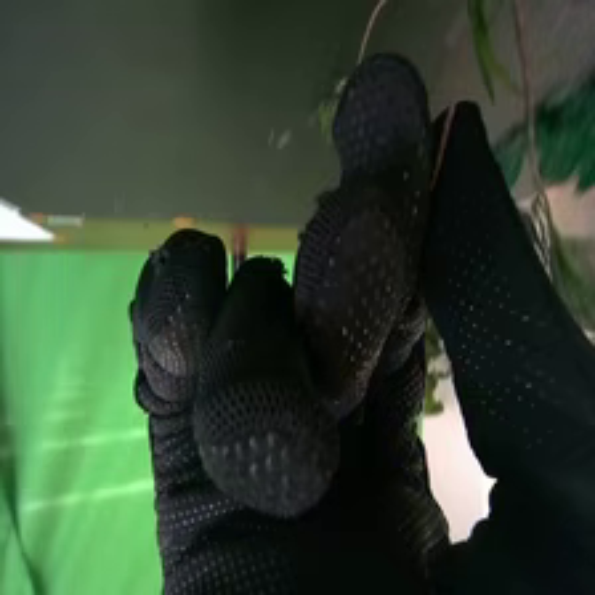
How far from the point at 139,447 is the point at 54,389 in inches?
12.10

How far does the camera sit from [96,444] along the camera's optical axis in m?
1.061

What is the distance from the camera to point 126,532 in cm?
107.0

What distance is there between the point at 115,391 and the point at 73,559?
343mm

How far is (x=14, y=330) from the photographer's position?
1.036m

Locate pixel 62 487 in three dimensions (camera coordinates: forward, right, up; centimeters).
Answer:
(103.4, -82.8, -37.5)

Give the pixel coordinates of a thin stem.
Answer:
(442, 147)

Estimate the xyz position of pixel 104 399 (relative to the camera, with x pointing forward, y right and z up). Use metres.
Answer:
(1.072, -0.704, -0.211)

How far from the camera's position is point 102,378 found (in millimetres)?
1073

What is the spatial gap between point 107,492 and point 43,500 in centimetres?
19.7

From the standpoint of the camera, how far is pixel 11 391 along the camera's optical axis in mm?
1026

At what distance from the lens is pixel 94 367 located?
3.506 ft

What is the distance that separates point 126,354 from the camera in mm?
1090

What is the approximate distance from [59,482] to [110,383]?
24.2 centimetres

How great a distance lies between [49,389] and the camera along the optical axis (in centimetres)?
104.2
